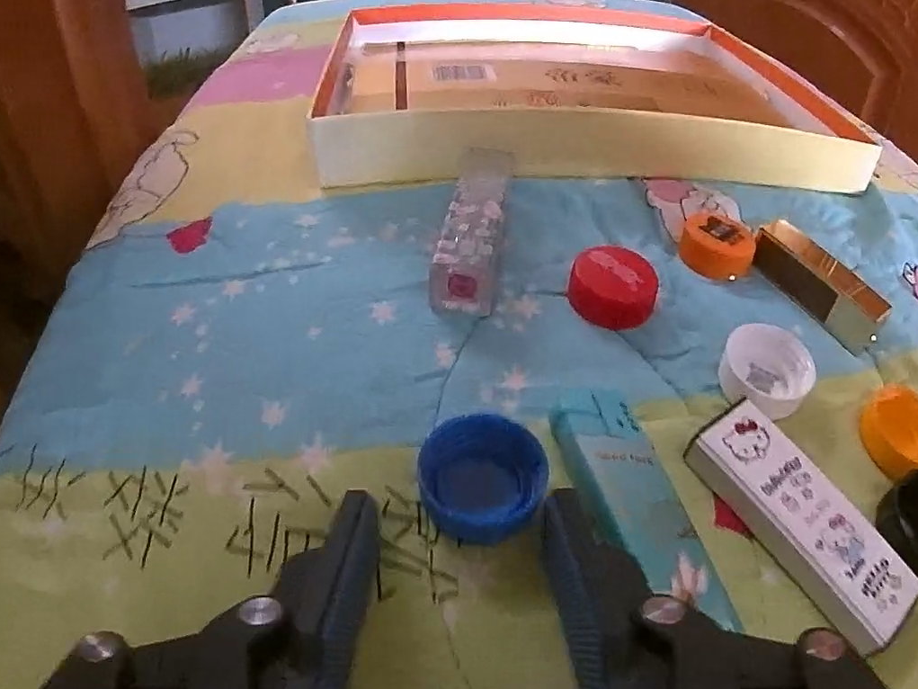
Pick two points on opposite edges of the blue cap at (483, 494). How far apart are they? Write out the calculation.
True span ≈ 3.1 cm
Edges: (483, 414), (483, 545)
Span in pixels = 545 - 414 = 131 px
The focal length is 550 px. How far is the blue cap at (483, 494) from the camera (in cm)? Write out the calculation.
Depth = focal length · true span / span in pixels = 550 · 3.1 / 131 = 13.0 cm
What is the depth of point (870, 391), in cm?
15.3
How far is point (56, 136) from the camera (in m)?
0.190
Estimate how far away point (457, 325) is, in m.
0.173
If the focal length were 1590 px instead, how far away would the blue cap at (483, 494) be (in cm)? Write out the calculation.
Depth = focal length · true span / span in pixels = 1590 · 3.1 / 131 = 37.6 cm
